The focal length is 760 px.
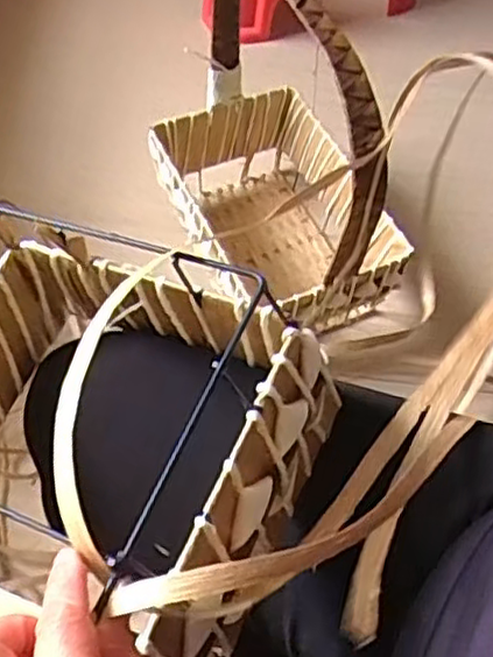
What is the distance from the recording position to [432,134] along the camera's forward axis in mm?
1300

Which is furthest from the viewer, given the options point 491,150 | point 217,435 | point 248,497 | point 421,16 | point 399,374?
point 421,16

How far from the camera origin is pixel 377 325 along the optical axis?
3.654ft

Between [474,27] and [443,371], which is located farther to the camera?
[474,27]

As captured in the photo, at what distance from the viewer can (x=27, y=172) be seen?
5.705ft

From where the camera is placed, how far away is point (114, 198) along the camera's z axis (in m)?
1.562

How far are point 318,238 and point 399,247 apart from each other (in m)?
0.207

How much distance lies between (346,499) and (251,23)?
1177 mm

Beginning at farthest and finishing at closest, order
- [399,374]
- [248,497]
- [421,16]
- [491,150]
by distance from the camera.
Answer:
[421,16] → [491,150] → [399,374] → [248,497]

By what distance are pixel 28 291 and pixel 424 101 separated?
0.879m

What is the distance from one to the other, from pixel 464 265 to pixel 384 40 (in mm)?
668

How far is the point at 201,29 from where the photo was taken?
1.427 m

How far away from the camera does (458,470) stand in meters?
0.495

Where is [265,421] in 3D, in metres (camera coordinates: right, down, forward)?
(0.010, 0.049, 0.399)

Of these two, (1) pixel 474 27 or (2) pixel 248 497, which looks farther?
(1) pixel 474 27

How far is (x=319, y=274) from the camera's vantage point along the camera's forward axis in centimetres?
114.4

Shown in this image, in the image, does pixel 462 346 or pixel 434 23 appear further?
pixel 434 23

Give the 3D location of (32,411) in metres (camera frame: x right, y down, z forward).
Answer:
(-0.156, 0.061, 0.553)

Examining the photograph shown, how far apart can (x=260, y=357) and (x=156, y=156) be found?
65.4 cm

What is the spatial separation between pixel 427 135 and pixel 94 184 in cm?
69.8

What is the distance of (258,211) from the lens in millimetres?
1207

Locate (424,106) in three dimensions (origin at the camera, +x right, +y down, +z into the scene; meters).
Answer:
(0.285, -0.354, 1.218)

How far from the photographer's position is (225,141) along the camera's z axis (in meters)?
1.142
